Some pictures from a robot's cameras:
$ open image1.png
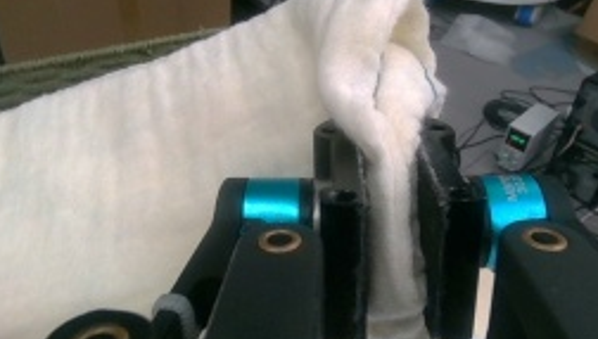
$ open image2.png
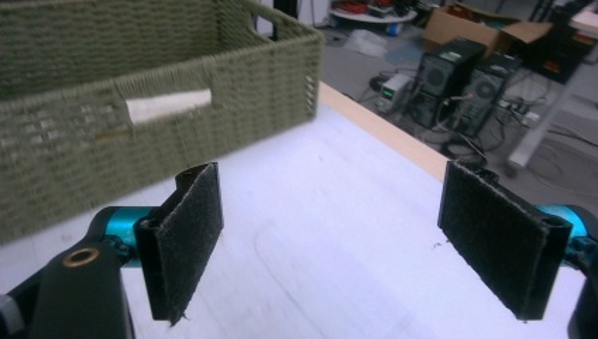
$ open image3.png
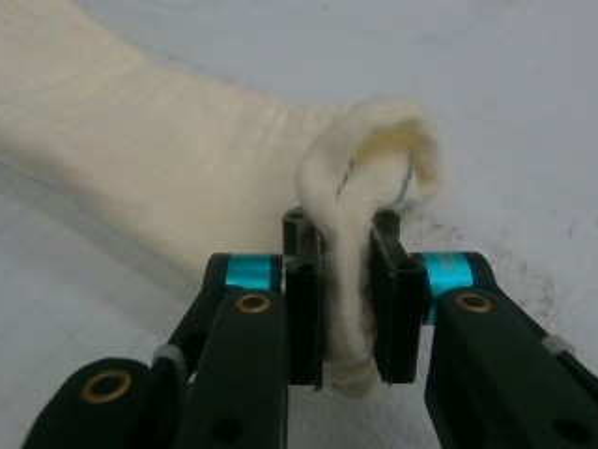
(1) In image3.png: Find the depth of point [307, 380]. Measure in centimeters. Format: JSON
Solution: {"result_cm": 8.0}
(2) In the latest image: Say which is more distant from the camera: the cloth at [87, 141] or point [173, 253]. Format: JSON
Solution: {"result": "cloth at [87, 141]"}
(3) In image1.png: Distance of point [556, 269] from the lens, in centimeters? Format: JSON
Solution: {"result_cm": 6.2}
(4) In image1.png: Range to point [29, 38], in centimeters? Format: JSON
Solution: {"result_cm": 167.5}
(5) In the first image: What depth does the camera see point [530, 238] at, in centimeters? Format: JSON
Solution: {"result_cm": 6.9}
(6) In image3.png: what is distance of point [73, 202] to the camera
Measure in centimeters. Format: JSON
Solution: {"result_cm": 15.3}
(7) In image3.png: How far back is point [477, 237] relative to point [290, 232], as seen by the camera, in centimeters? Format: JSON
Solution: {"result_cm": 3.3}
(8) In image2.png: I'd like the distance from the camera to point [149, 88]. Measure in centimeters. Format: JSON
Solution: {"result_cm": 27.5}
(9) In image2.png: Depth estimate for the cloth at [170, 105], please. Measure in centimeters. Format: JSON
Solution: {"result_cm": 29.6}
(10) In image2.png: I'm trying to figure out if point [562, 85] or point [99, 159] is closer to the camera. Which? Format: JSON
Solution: {"result": "point [99, 159]"}
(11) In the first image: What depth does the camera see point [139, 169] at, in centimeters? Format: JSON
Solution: {"result_cm": 15.1}
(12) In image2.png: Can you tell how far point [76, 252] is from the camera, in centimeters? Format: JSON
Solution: {"result_cm": 6.1}
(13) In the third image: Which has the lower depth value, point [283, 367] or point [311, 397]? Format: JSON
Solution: {"result": "point [283, 367]"}
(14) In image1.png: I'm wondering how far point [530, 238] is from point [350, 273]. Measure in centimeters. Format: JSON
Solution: {"result_cm": 2.7}
